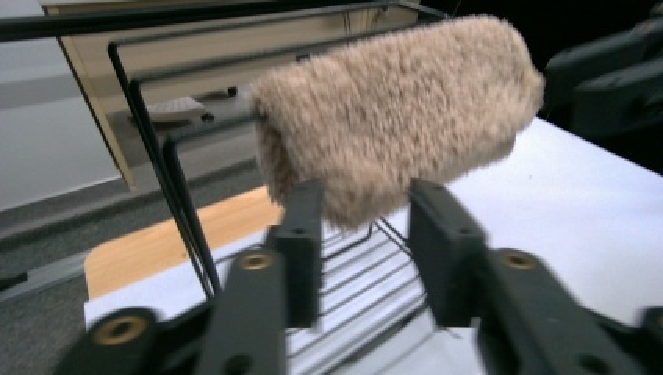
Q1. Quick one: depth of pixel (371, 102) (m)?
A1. 0.133 m from the camera.

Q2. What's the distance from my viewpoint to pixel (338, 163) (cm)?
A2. About 10.6 cm from the camera.

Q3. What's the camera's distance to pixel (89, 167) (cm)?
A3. Roughly 121.1 cm.

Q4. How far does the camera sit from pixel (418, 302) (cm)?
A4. Approximately 35.6 cm.

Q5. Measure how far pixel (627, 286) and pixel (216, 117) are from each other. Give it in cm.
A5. Around 177.3 cm.

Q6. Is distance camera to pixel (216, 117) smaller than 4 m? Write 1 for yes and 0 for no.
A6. 1

